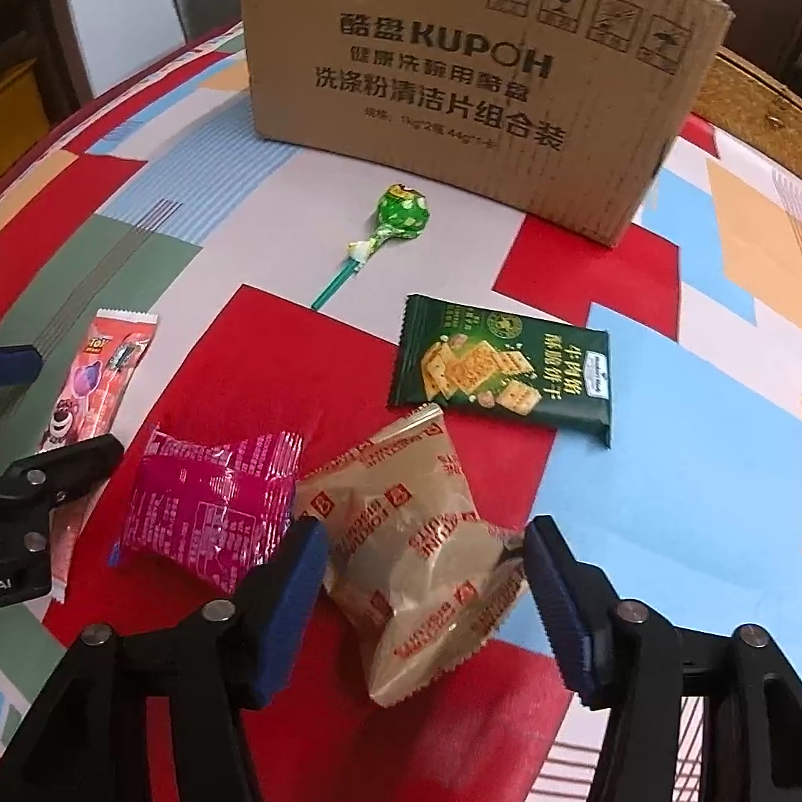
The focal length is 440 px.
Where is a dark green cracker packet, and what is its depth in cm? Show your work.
Pixel: (501, 365)
Edge pixels: (398, 348), (612, 391)
Size in the image = sqrt((612 - 398)**2 + (391 - 348)**2) = 218 px
Physical size ~ 8.5 cm
Distance = focal length * physical size / size in the image = 440 * 8.5 / 218 = 17.2 cm
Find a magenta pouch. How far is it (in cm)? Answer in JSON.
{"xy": [214, 501], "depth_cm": 11.0}
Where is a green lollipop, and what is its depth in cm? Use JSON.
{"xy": [397, 218], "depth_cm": 18.7}
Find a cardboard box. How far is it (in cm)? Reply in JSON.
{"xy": [476, 78], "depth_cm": 15.7}
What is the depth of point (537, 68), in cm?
14.2
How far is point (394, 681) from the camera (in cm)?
9.7
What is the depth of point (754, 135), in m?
0.347
